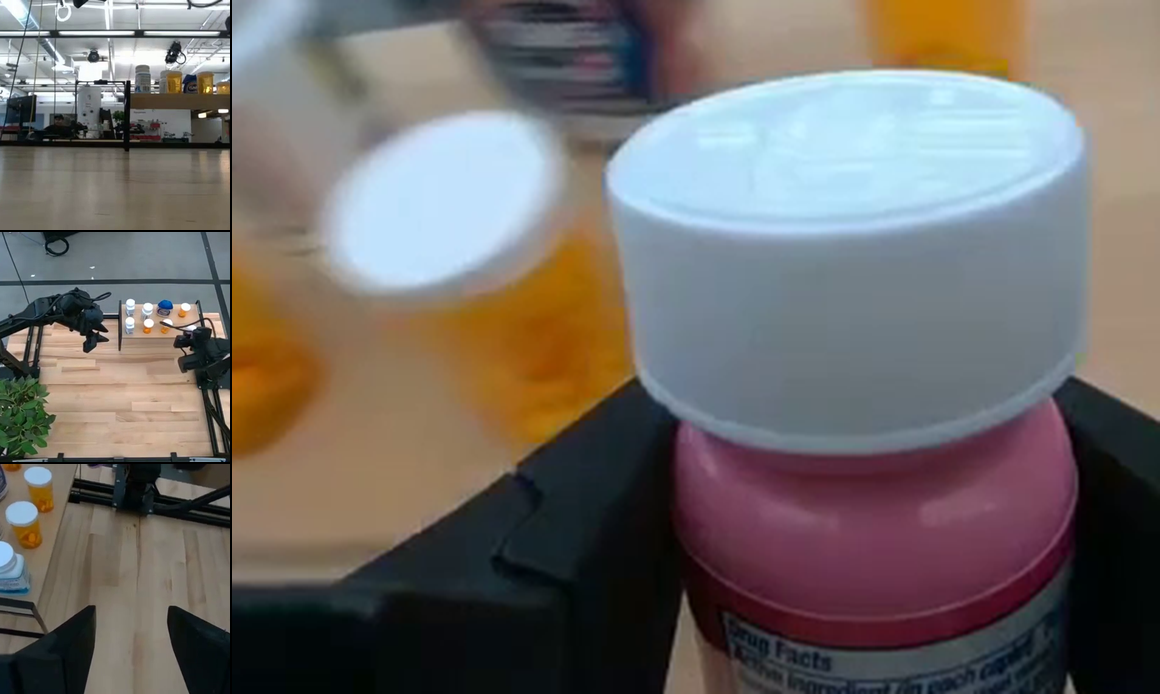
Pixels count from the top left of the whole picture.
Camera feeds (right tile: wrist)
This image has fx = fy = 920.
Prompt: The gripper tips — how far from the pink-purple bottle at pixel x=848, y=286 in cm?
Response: 4.8

